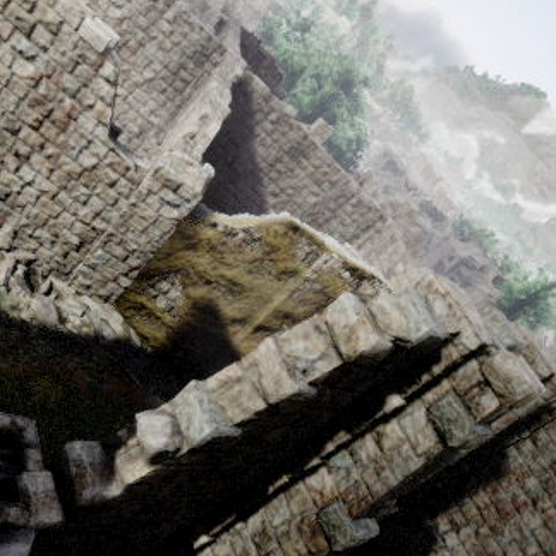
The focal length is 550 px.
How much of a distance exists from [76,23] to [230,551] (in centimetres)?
1127

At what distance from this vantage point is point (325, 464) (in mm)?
8391

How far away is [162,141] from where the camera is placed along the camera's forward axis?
22293mm

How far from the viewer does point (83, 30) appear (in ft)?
42.2

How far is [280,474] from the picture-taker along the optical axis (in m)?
8.48

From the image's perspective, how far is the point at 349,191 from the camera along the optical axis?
25.1 meters

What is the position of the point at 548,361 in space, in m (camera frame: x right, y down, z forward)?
(5.43, 1.70, 10.81)

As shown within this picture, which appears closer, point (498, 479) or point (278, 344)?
point (278, 344)

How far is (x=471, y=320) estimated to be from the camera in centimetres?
755

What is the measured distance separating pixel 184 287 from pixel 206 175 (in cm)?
313

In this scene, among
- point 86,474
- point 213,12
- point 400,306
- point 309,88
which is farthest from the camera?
point 309,88

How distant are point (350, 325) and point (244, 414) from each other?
1669 millimetres

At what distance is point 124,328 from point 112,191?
3978 mm

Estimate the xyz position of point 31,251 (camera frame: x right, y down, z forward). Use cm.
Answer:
(-660, -60, 1523)

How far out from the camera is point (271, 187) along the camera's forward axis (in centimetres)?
2489

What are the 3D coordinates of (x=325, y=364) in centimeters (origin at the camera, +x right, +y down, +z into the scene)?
(57, 106, 650)

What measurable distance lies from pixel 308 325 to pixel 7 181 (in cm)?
1081

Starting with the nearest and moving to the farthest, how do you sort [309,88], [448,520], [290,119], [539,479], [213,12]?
[539,479]
[448,520]
[290,119]
[213,12]
[309,88]

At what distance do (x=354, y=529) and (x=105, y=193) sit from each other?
10.4m

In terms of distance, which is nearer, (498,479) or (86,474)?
(86,474)

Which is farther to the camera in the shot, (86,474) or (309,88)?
(309,88)

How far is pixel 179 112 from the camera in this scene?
22.9 m

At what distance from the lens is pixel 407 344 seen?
666cm
